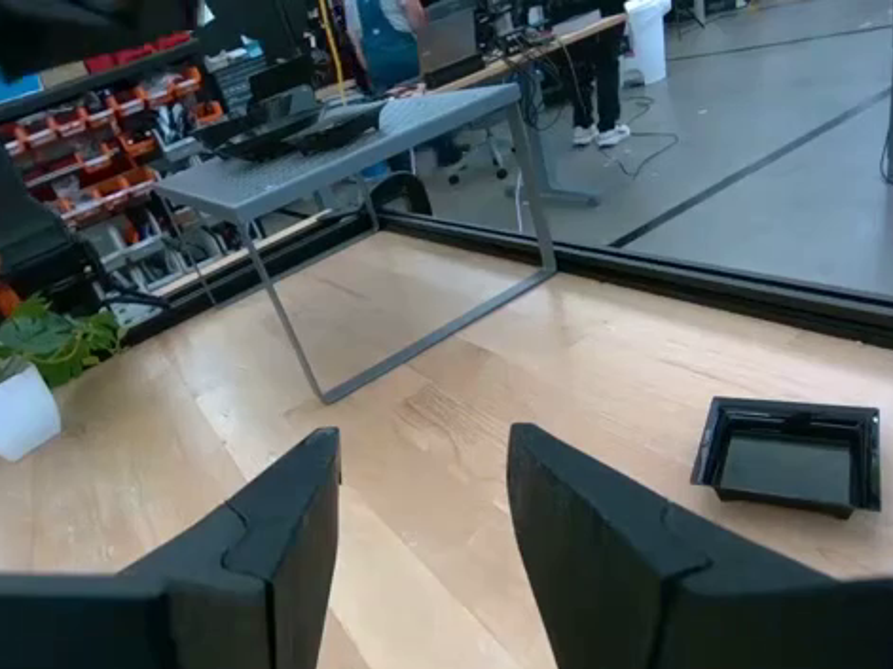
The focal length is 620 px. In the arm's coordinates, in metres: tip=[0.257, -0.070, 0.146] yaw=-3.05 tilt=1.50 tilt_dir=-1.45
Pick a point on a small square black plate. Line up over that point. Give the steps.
Small square black plate: at (787, 453)
Going straight down, the gripper lands: below the image
Offset right in the image ≈ 0.134 m
Offset up in the image ≈ 0.130 m
Image right, in the arm's axes = (cos(yaw), sin(yaw)) = (cos(-3.05), sin(-3.05)) = (-0.996, -0.091)
Image up, in the arm's axes = (-sin(yaw), cos(yaw)) = (0.091, -0.996)
Move = offset right × image right + offset up × image up = 0.134 × (-0.996, -0.091) + 0.130 × (0.091, -0.996) = (-0.122, -0.142) m
Target = tip + move = (0.257, -0.070) + (-0.122, -0.142) = (0.135, -0.212) m
Distance to move = √((-0.122)² + (-0.142)²) = 0.187 m
Already lined up (within 0.02 m)? 0.187 ≥ 0.02, so no
